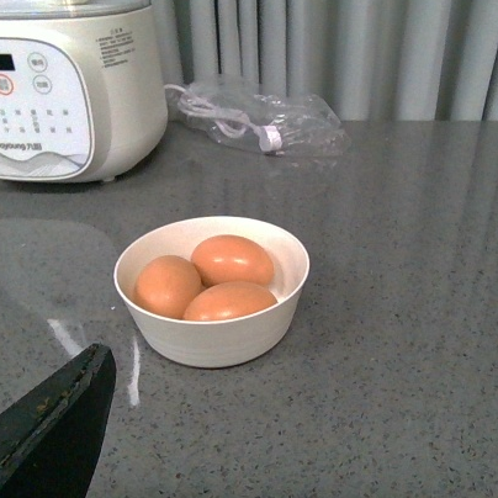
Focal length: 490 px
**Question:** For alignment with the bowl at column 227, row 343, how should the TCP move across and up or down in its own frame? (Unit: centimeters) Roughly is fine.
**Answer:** 3 centimeters left; 11 centimeters down

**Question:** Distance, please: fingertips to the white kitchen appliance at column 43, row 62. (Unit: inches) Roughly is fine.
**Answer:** Approx. 16 inches

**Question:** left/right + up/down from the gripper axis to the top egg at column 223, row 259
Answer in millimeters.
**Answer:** 35 millimeters left; 95 millimeters down

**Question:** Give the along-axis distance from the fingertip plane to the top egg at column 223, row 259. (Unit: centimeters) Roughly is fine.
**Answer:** Approx. 19 centimeters

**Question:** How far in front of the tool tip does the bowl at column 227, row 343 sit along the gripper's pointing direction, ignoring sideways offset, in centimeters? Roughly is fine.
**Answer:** Approx. 13 centimeters

